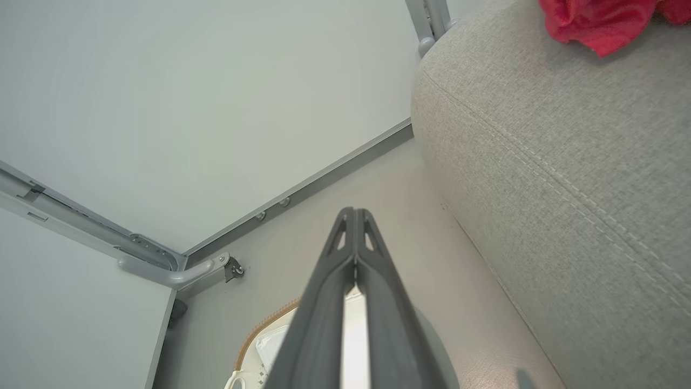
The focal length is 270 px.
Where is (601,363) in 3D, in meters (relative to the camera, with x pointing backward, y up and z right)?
(-0.159, -0.108, 0.163)

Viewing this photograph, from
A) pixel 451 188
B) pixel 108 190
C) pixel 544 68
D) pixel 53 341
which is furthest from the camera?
pixel 108 190

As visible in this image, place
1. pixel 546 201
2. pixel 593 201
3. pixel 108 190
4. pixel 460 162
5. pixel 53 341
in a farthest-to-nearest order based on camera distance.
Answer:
1. pixel 108 190
2. pixel 53 341
3. pixel 460 162
4. pixel 546 201
5. pixel 593 201

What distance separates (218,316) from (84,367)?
28.8 centimetres

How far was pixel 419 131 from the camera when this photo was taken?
1.195ft

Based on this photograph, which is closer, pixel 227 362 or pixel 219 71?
pixel 219 71

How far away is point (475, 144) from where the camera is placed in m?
0.240

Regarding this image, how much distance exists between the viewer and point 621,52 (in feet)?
0.540

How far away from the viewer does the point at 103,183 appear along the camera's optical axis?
0.657m

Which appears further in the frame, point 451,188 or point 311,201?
point 311,201

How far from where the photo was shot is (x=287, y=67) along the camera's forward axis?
22.19 inches

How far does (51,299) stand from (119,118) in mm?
405

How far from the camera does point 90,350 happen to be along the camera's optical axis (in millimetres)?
537

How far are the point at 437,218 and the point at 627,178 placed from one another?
43.4cm

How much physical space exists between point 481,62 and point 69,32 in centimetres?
67.6

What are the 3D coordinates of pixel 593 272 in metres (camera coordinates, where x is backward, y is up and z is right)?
(-0.150, -0.046, 0.145)

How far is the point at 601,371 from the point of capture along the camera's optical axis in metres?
0.161

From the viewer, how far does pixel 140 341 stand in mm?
633

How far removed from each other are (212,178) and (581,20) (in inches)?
29.52

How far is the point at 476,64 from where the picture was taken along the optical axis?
10.18 inches

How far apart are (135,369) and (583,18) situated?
940 mm

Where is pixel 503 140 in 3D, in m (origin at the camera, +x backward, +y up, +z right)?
(-0.211, 0.043, 0.128)

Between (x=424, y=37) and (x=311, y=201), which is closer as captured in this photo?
(x=424, y=37)
